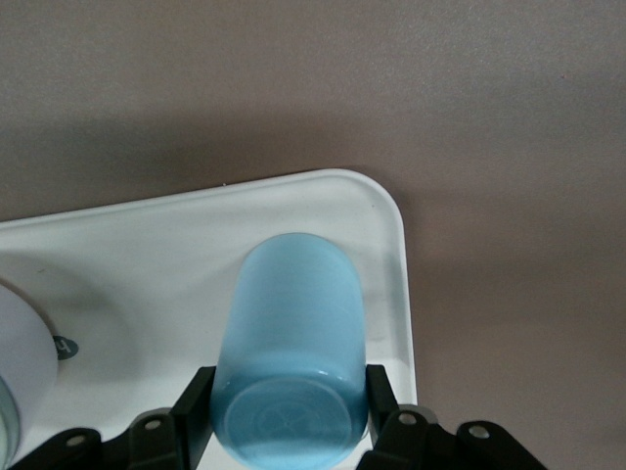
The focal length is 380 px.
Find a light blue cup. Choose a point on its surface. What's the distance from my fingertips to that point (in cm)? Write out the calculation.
Where the fingertips would meet: pixel (292, 382), depth: about 16.4 cm
Light blue cup: pixel (290, 352), depth: about 12.5 cm
Forward = object depth - fingertip depth = 12.5 - 16.4 = -3.9 cm
Right of the fingertips: about 0.2 cm
Down from the fingertips: about -2.5 cm
Distance = sqrt(forward^2 + right^2 + down^2) = sqrt((-3.9)^2 + 0.2^2 + (-2.5)^2) = 4.6 cm
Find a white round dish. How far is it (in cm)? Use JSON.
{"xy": [20, 371], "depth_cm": 17.5}
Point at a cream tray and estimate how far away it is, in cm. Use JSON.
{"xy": [147, 255], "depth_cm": 19.9}
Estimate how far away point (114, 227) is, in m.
0.19
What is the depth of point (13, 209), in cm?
19.0
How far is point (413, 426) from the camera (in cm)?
10.9
